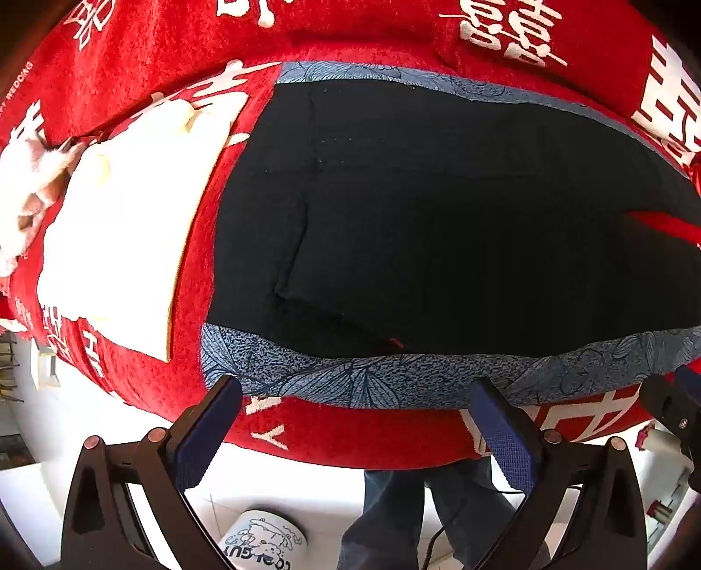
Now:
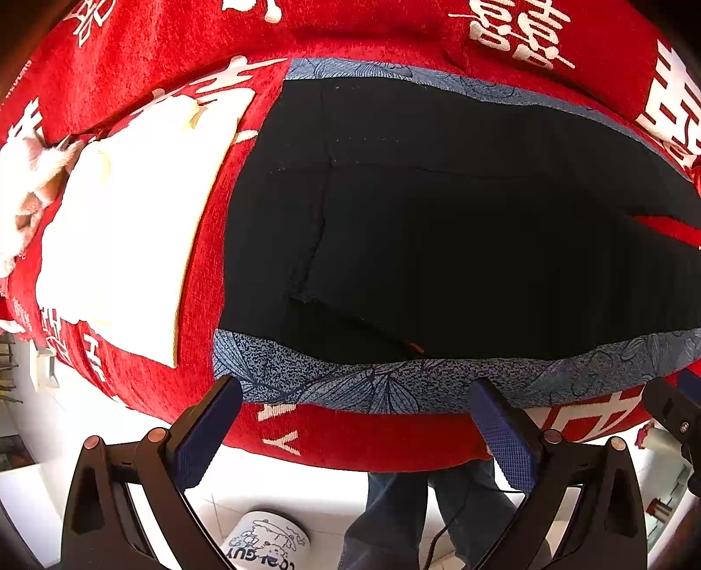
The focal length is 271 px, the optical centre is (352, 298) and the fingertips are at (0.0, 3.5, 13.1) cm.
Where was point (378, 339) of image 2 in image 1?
[360, 334]
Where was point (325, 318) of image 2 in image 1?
[306, 312]
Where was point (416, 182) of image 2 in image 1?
[401, 181]
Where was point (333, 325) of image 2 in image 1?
[314, 320]
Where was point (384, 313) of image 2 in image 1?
[363, 309]
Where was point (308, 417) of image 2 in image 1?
[293, 410]
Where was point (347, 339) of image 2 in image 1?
[327, 333]
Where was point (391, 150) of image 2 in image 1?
[377, 150]
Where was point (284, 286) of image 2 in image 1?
[268, 283]
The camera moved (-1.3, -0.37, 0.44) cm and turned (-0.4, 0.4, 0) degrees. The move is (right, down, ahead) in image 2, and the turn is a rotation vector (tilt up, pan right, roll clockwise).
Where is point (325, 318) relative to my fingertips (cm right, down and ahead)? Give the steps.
Same point in image 1: (306, 312)
Lens distortion: small
Corrected for the turn = (306, 312) rotated by (0.4, -0.4, 0) degrees = (304, 310)
Disparity in x = 304 - 325 = -21 px
Pixels from centre = 304 - 352 = -48 px
Depth = (focal length * move right - pixels from centre * move ahead) / disparity = (271 * (-1.3) - (-48) * 0.44) / (-21) = (-352.3 - (-21.12)) / (-21) = -331.18 / (-21) = 15.8 cm
Right of the camera = (x - centre x) * depth / focal length = (325 - 352) * 15.8 / 271 = -1.6 cm
Down from the camera = (y - centre y) * depth / focal length = (318 - 298) * 15.8 / 271 = 1.2 cm
Offset = (right, down, depth) - fingertips = (-1.6, 1.2, 15.8) - (0.0, 3.5, 13.1) = (-1.6, -2.3, 2.7) cm
Between the fingers? no
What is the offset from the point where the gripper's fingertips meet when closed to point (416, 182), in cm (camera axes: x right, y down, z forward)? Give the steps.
Same point in image 1: (401, 181)
Lens distortion: too large to triangulate
Depth ≈ 18.1 cm
Right of the camera ≈ 4.7 cm
Down from the camera ≈ -8.5 cm
Offset = (right, down, depth) - fingertips = (4.7, -8.5, 18.1) - (0.0, 3.5, 13.1) = (4.7, -12.0, 5.0) cm
Between the fingers? no
